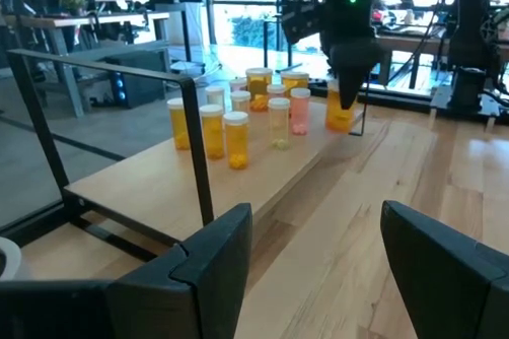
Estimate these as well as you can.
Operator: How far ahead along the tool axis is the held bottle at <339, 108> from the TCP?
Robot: 37.8 cm from the fingertips.
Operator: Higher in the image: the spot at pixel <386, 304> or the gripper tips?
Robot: In the image, the gripper tips appear higher than the spot at pixel <386, 304>.
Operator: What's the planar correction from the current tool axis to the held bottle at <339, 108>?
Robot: Move 6.6 cm to the right and 3.8 cm down.
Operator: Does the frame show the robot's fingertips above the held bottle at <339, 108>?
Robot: No.
